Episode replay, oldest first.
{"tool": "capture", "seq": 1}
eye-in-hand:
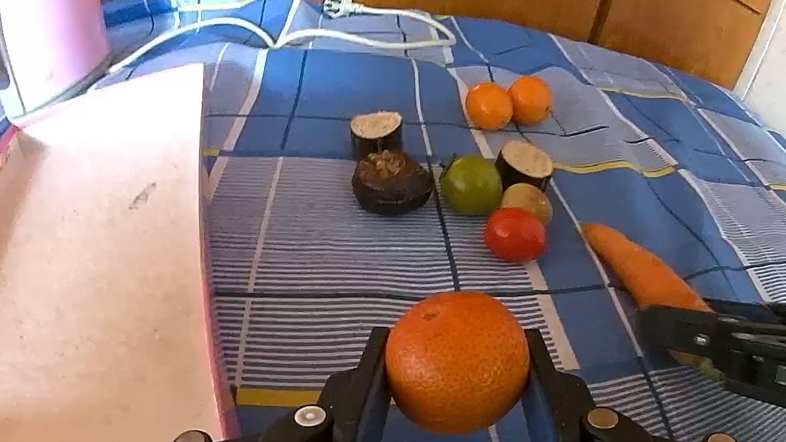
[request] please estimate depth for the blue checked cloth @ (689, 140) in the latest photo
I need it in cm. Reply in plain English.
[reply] Roughly 36.5cm.
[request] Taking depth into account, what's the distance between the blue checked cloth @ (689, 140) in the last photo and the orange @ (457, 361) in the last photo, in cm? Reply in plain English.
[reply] 38.8cm
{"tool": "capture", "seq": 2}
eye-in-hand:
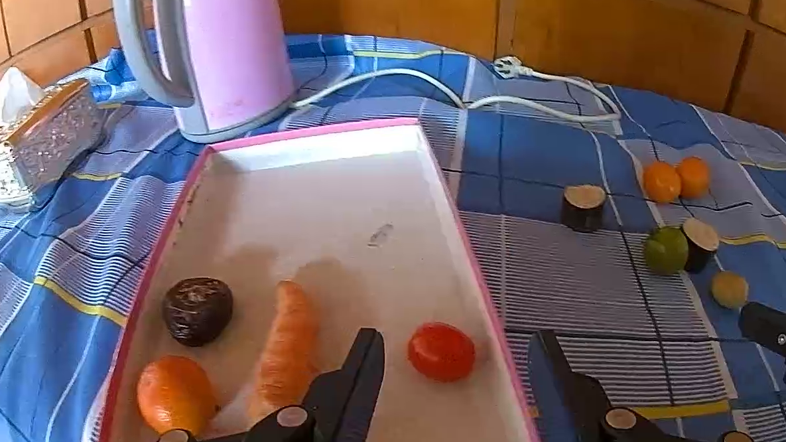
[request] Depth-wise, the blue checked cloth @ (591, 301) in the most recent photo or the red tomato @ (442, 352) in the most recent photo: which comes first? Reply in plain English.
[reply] The nearer one is the red tomato.
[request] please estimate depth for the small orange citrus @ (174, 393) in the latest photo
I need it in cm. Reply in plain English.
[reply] I'd say 13.2cm.
